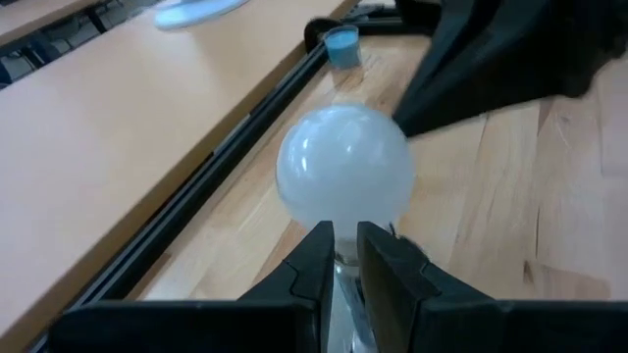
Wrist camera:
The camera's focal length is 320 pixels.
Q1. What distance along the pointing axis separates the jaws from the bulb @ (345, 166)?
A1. Approx. 2.2 centimetres.

